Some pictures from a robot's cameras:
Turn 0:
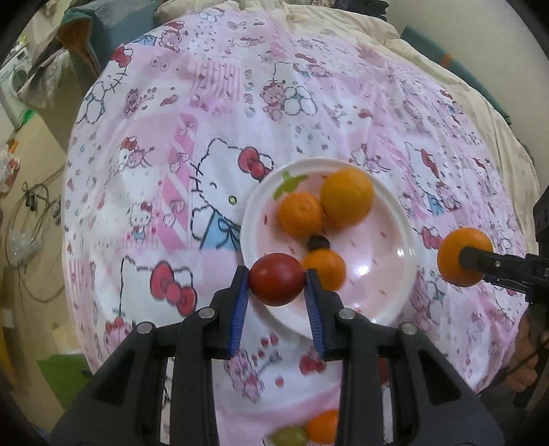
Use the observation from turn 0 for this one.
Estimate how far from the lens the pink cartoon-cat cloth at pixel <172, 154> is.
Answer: Maybe 19 cm.
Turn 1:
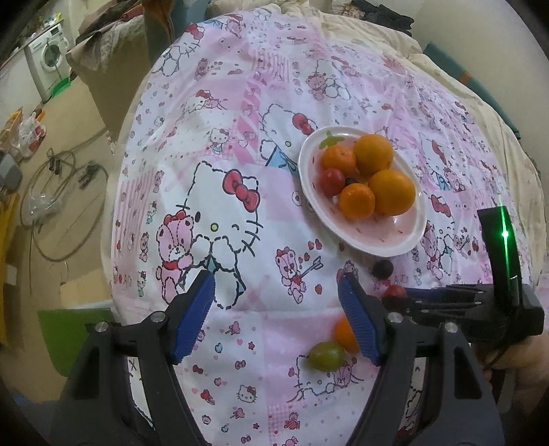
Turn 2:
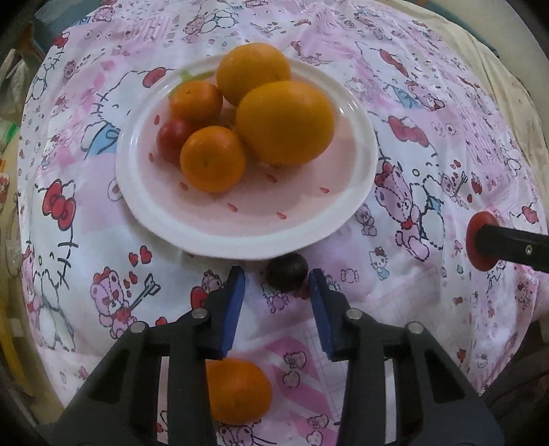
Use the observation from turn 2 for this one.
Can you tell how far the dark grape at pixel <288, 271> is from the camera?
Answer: About 12 cm from the camera.
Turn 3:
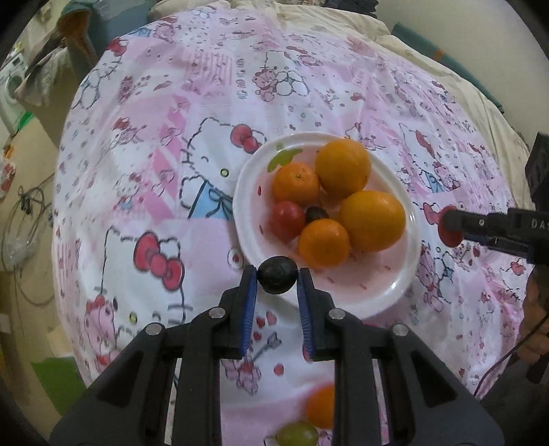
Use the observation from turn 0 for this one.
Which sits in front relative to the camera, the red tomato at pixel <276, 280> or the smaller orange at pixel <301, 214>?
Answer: That's the red tomato.
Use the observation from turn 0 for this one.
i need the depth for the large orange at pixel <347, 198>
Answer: I'd say 19 cm.
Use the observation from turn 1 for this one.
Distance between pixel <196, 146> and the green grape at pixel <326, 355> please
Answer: Roughly 24 cm in a straight line.
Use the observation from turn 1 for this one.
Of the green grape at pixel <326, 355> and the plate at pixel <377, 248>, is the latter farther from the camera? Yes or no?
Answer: Yes.
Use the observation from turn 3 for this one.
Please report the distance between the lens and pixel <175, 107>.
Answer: Close to 20 cm.
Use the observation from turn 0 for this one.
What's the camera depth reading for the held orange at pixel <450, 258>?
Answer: Its depth is about 14 cm.
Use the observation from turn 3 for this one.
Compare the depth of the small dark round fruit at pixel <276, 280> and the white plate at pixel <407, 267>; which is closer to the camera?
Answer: Should be the small dark round fruit.
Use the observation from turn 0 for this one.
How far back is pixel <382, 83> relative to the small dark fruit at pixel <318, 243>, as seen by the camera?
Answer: Close to 17 cm.
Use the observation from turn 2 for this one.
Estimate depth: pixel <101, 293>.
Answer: Around 9 cm.
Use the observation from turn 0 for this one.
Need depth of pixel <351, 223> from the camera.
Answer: Close to 20 cm.
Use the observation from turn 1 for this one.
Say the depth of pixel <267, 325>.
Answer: About 17 cm.
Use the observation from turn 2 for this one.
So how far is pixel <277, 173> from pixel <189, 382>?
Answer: It comes to 14 cm.
